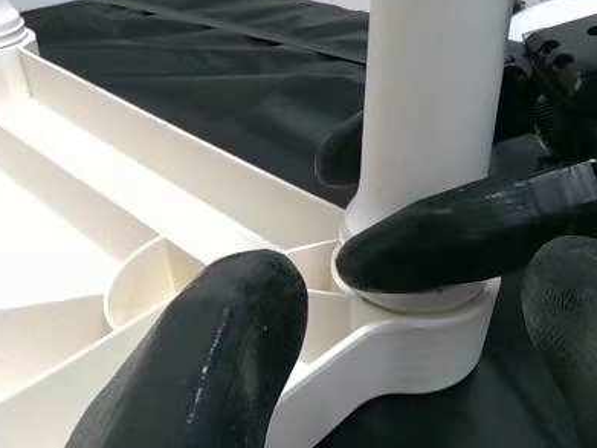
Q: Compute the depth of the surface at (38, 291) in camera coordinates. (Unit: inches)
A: About 9.0 in
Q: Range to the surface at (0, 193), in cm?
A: About 29.5 cm
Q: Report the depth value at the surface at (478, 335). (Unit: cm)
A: About 17.5 cm
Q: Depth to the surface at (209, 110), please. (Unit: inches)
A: About 14.8 in
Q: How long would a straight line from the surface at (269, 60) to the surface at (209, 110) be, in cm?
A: About 9.5 cm
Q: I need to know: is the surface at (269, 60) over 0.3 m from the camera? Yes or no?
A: Yes
